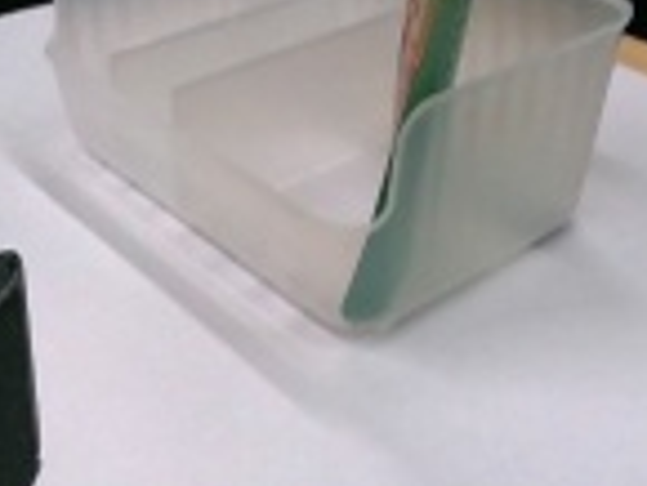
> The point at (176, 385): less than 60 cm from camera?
yes
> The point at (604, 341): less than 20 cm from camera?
no
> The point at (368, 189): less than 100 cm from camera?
yes
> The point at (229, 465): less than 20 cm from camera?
no
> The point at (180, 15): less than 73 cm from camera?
yes
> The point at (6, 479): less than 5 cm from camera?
no
